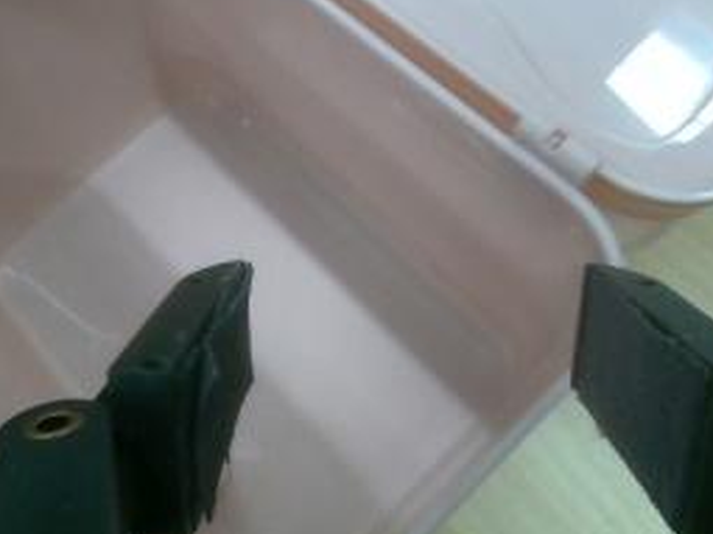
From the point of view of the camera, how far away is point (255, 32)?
0.229 meters

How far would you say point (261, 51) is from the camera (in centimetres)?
23.7

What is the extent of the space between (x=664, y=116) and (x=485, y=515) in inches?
7.54

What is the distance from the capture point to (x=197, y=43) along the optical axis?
266mm

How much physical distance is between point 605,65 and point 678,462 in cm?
25.2

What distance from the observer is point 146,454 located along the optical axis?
6.9 cm

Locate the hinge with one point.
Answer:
(549, 138)

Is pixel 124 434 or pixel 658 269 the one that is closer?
pixel 124 434

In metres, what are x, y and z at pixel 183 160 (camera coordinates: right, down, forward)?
(-0.083, -0.051, 0.289)

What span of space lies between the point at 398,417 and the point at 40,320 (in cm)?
16.7

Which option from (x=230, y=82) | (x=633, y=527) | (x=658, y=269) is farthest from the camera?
(x=230, y=82)

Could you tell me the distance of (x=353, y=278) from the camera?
0.868 ft

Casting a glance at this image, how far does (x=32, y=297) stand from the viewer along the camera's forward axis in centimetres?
27.9

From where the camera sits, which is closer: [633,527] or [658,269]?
[633,527]

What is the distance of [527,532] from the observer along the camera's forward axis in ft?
0.756

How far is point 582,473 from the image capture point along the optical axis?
0.234 metres

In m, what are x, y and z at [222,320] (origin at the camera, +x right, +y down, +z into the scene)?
(-0.018, 0.007, 0.082)

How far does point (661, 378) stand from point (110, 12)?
0.248 m
